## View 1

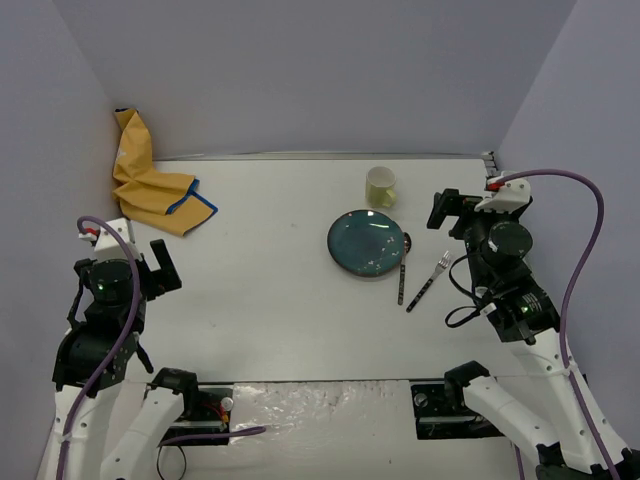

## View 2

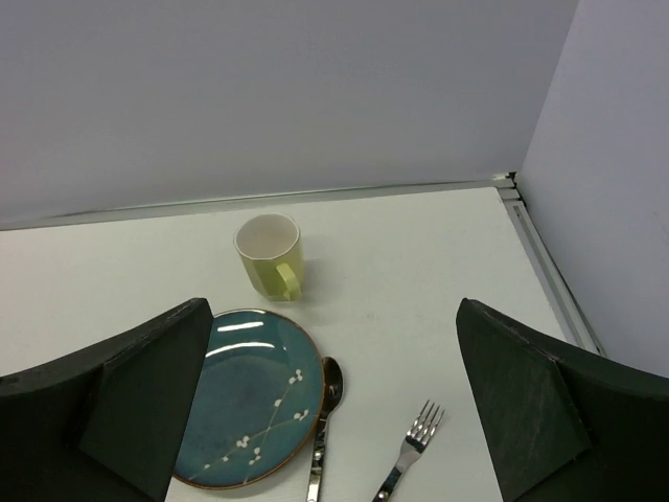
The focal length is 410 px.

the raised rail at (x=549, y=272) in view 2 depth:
58.5 cm
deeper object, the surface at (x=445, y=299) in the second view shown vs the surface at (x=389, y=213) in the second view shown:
The surface at (x=389, y=213) in the second view shown
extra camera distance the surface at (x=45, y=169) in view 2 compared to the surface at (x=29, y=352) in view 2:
11.6 cm
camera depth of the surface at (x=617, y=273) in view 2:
49.2 cm
